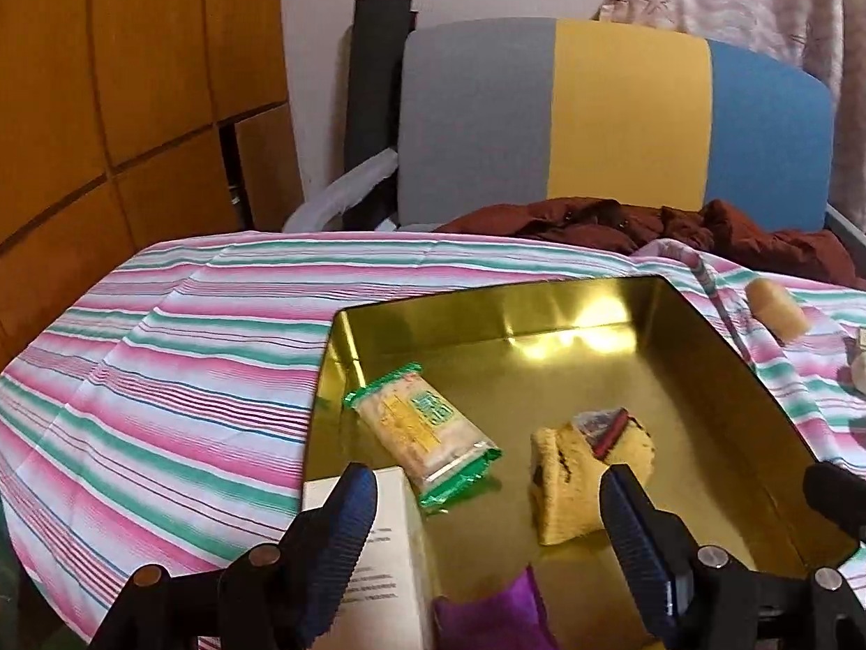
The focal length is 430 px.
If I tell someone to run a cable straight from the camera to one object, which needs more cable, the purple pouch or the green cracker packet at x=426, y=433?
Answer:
the green cracker packet
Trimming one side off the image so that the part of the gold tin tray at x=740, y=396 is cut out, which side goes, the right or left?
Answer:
right
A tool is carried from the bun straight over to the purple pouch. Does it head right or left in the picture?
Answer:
left
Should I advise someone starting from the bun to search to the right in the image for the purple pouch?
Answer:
no
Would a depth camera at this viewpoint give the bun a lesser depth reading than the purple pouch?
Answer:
no
